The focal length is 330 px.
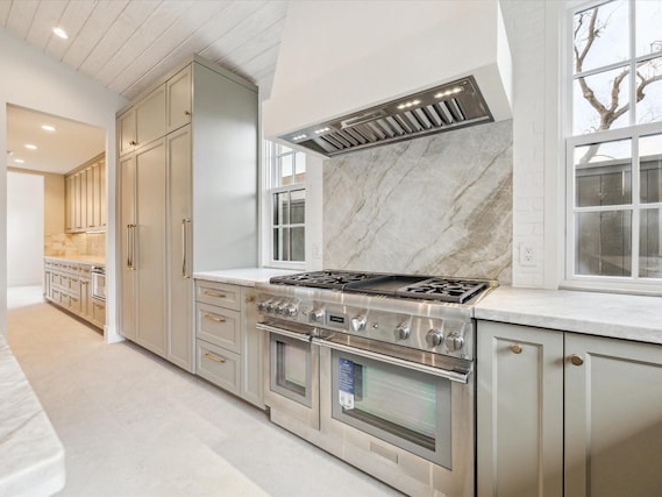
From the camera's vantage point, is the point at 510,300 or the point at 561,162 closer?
the point at 510,300

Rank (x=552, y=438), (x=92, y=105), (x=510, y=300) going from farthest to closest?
(x=92, y=105) > (x=510, y=300) > (x=552, y=438)

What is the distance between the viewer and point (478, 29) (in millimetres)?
1292

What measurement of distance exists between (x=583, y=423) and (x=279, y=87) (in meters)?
2.17

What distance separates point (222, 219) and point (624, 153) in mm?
2779

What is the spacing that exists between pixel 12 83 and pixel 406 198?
3778 mm

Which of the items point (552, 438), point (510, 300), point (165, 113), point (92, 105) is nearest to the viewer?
point (552, 438)

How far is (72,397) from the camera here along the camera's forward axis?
8.21 ft

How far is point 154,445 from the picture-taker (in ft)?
6.31

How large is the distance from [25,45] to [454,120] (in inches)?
159

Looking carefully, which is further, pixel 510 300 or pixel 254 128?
pixel 254 128

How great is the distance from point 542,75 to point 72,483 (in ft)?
10.3

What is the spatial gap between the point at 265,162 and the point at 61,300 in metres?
4.60

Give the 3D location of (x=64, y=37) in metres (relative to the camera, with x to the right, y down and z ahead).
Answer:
(-2.44, -1.93, 3.11)

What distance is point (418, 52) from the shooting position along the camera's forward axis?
4.71ft

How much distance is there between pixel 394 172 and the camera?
7.31ft

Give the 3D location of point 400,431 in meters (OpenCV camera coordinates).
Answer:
(0.32, 0.83, 1.49)

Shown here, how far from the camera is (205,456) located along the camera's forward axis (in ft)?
5.97

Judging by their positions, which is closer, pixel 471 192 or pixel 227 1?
pixel 471 192

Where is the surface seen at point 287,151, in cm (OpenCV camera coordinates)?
(-40, -90, 310)

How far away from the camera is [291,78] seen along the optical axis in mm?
1987

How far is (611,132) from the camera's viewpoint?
1620mm

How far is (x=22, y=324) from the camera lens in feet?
15.3
